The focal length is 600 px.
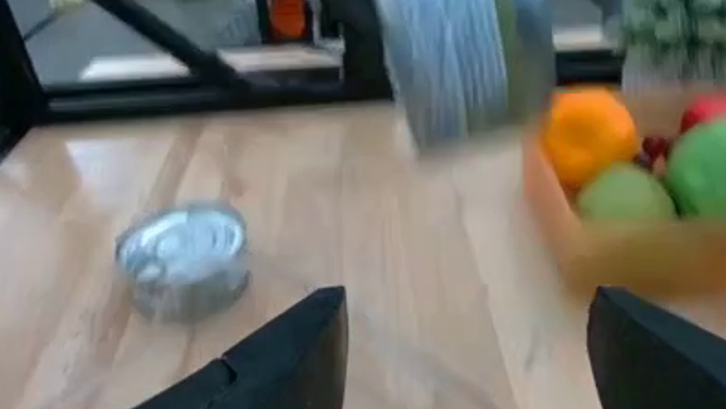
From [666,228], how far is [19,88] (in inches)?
23.81

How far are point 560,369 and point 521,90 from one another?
0.241m

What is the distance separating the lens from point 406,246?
435 mm

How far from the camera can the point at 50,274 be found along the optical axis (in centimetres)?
43.9

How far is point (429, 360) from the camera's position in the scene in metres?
0.344

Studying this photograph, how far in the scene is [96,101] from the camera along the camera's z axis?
0.653 m

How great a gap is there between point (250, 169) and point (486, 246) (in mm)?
231

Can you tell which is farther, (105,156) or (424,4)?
(105,156)

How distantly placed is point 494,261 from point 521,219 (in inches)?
2.15

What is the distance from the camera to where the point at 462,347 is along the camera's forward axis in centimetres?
34.9

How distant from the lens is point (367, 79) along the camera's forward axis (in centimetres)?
63.4

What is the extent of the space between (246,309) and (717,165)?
0.994 ft

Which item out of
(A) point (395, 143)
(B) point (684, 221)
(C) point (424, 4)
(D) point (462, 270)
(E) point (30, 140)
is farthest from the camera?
(E) point (30, 140)

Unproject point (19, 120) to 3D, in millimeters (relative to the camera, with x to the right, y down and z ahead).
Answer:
(-348, -86, 629)

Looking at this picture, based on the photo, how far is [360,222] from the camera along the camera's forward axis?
1.522 feet

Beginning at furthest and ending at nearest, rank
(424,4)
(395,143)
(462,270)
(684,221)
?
1. (395,143)
2. (462,270)
3. (684,221)
4. (424,4)

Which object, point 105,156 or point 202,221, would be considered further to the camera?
point 105,156

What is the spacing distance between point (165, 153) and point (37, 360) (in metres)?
0.253

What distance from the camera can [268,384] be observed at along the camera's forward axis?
6.9 cm

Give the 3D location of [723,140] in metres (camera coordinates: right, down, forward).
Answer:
(0.215, -0.038, 0.338)

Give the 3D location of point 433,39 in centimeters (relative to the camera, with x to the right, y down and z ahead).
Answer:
(1.5, -3.6, 12.8)

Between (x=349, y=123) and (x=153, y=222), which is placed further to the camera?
(x=349, y=123)

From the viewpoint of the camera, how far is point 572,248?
1.140ft
